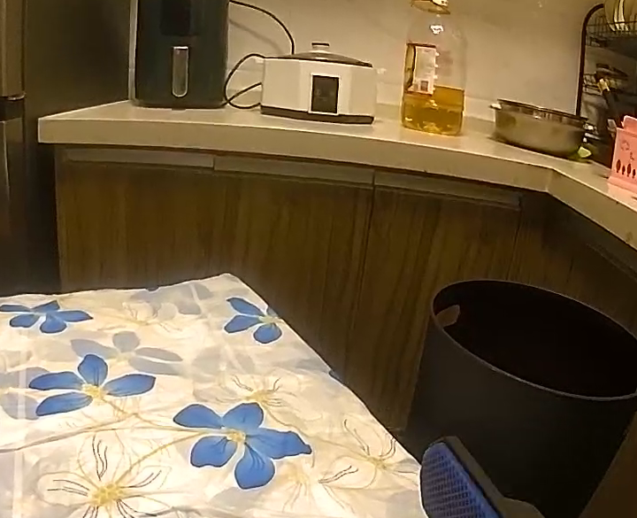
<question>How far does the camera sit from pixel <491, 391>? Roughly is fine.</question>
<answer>around 15 inches</answer>
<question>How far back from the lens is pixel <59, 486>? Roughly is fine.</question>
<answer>around 11 inches</answer>
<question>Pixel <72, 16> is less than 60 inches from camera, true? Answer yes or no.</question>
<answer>yes</answer>
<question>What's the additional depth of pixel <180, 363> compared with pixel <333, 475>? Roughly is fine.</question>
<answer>around 5 inches</answer>
